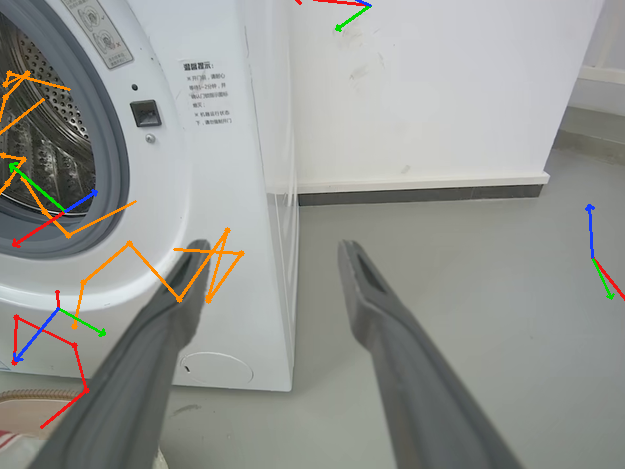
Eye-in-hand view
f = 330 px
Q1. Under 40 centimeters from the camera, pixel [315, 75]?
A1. nope

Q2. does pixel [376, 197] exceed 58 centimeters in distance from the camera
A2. yep

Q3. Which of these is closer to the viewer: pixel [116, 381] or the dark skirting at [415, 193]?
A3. pixel [116, 381]

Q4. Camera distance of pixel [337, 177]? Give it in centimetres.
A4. 96.5

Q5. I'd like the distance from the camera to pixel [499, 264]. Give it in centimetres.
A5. 79.7

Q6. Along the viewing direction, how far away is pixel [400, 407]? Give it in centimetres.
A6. 6.9

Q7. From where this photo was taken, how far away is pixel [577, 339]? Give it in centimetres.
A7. 64.0

